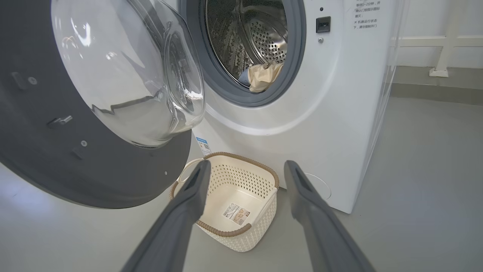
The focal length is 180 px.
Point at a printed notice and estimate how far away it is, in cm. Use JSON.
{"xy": [237, 214], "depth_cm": 56.7}
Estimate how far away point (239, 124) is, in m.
0.553
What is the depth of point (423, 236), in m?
0.404
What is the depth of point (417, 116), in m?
0.733
